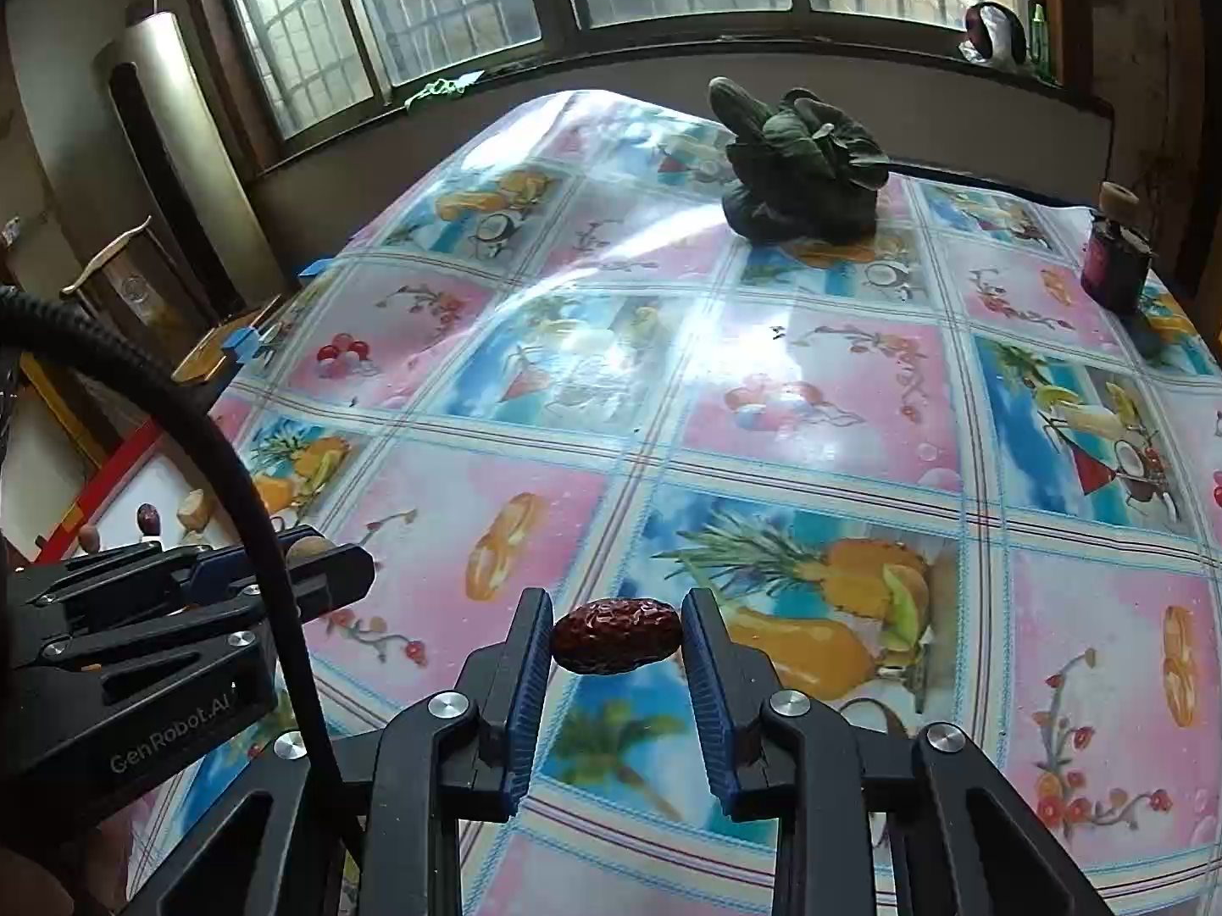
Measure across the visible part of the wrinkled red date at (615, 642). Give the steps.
True size ≈ 1.8 cm
Endpoints: (612, 598), (618, 674)
Size in the image = √((618 - 612)² + (674 - 598)²) = 76 px
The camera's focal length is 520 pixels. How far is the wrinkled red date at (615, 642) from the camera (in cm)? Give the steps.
Depth = focal length · true size / size in the image = 520 · 1.8 / 76 = 12.3 cm
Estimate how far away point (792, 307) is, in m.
0.286
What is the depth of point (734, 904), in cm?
11.1
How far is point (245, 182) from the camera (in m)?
1.442
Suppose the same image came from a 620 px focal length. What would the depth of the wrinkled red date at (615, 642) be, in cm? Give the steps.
Depth = focal length · true size / size in the image = 620 · 1.8 / 76 = 14.7 cm
